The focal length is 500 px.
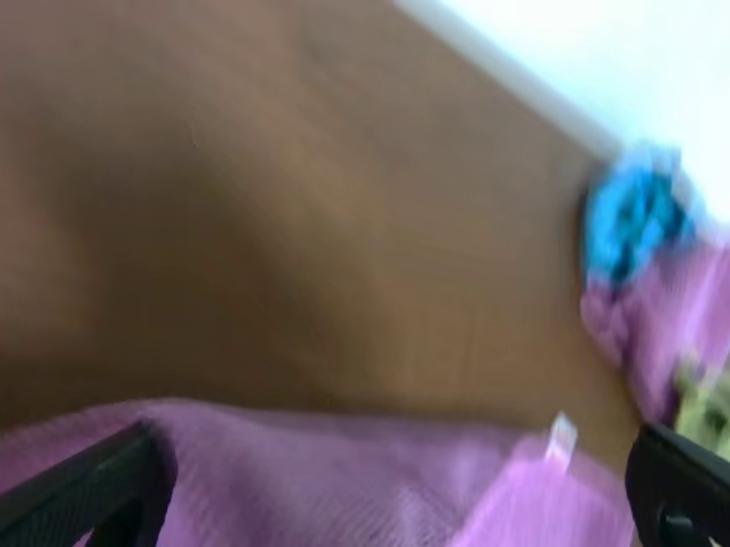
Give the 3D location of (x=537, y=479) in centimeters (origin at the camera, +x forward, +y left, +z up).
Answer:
(25.8, -9.2, -11.0)

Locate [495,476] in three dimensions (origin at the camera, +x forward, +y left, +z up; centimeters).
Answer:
(24.0, -6.5, -10.1)

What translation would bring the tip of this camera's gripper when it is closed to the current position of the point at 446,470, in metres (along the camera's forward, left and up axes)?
(0.127, -0.032, -0.056)

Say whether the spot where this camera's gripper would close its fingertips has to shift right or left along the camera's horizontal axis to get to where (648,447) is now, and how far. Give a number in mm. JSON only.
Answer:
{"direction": "right", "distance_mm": 46}

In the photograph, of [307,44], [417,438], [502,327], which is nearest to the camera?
[417,438]

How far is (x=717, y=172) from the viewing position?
56.4cm

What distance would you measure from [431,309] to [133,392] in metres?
0.15

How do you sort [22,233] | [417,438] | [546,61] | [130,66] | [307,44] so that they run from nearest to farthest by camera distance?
1. [22,233]
2. [130,66]
3. [417,438]
4. [307,44]
5. [546,61]

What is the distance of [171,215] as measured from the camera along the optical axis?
0.18 m

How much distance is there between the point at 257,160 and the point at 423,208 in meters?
0.10

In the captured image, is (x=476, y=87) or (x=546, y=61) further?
(x=546, y=61)

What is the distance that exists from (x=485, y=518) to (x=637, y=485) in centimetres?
15.6

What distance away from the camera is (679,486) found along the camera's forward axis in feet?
0.25

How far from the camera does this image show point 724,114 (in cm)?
47.7

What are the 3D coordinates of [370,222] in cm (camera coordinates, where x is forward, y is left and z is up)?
(25.2, -0.3, 2.6)

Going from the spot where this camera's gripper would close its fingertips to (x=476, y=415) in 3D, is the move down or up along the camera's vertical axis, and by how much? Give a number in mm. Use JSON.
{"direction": "down", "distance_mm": 40}

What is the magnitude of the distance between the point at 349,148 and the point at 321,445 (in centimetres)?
14.9

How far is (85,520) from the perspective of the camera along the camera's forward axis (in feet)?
0.24

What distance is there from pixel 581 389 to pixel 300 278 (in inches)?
8.97

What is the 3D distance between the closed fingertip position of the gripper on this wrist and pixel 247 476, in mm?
94

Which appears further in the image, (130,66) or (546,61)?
(546,61)

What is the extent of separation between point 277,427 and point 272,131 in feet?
0.43

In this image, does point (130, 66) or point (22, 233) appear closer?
point (22, 233)

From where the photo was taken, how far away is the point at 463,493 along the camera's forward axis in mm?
223

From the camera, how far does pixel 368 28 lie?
31.0 cm

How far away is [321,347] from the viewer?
20.8 cm

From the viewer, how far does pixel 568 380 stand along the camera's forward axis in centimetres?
32.6
